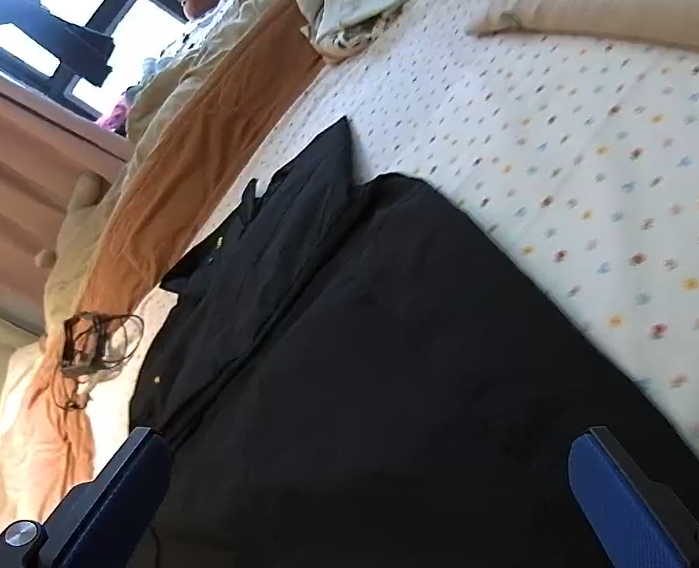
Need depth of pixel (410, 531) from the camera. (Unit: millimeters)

Roughly 241mm

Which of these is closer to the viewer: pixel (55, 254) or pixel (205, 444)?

Pixel (205, 444)

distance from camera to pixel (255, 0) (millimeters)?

Roughly 984mm

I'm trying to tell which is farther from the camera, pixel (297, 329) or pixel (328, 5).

Pixel (328, 5)

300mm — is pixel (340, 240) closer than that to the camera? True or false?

False

